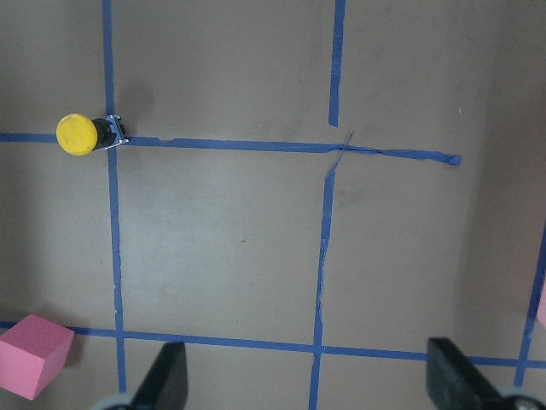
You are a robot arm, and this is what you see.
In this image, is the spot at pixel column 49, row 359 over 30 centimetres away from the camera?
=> yes
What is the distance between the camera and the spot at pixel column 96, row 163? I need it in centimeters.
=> about 44.5 centimetres
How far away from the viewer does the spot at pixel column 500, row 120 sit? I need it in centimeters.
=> about 40.3 centimetres
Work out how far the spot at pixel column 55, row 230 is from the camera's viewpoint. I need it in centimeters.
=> about 46.5 centimetres
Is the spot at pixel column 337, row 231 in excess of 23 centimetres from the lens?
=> yes
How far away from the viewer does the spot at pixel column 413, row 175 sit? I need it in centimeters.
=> about 42.1 centimetres
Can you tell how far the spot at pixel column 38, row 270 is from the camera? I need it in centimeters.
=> about 47.7 centimetres
